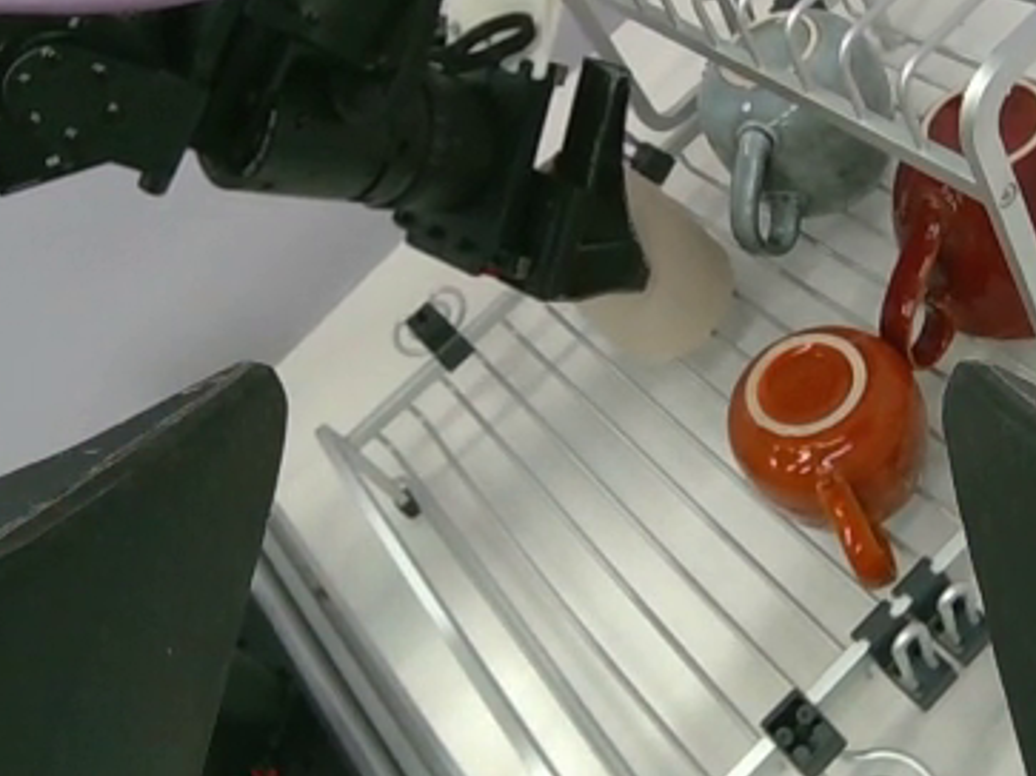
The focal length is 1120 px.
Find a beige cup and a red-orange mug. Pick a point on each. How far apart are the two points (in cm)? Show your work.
Beige cup: at (674, 315), depth: about 55.5 cm
Red-orange mug: at (826, 409), depth: about 44.1 cm
Difference across the image: about 6.3 cm
Depth difference = 55.5 - 44.1 = 11.4 cm
Distance = sqrt(difference across the image^2 + depth difference^2) = sqrt(6.3^2 + 11.4^2) = 13.0 cm
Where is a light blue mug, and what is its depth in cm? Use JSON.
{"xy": [794, 164], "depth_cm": 54.7}
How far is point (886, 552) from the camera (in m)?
0.432
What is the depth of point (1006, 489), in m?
0.128
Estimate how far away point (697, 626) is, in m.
0.520
